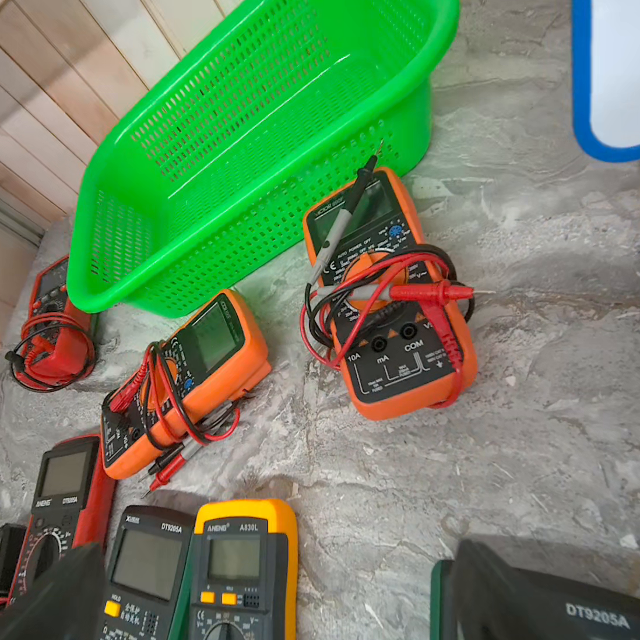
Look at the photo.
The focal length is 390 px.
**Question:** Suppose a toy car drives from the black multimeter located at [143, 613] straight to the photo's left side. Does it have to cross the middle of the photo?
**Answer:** No.

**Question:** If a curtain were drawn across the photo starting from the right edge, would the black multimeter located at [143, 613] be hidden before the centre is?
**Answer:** No.

